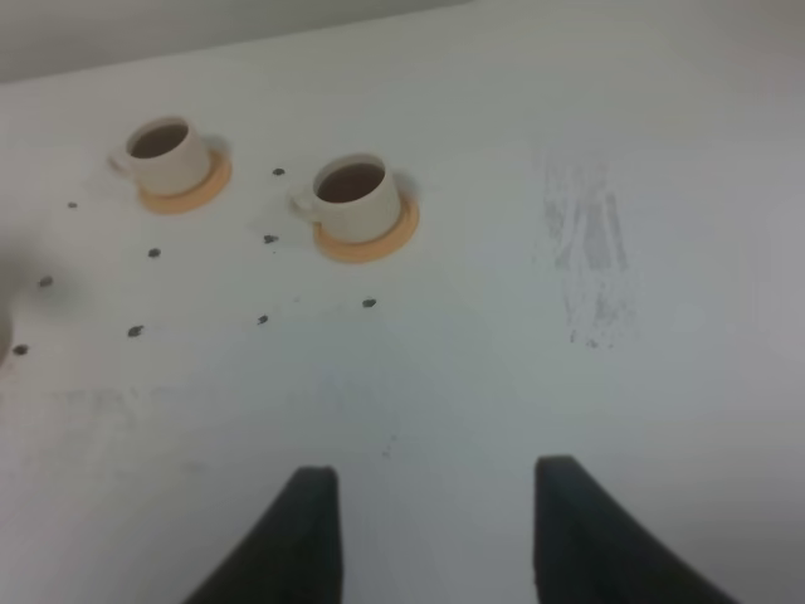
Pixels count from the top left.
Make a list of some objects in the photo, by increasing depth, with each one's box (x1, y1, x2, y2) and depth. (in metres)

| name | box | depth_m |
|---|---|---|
| white coffee cup | [289, 154, 401, 243] | 0.510 |
| round wooden coaster | [313, 194, 419, 263] | 0.511 |
| white coffee cup | [109, 117, 211, 196] | 0.550 |
| round wooden coaster | [140, 150, 231, 214] | 0.592 |

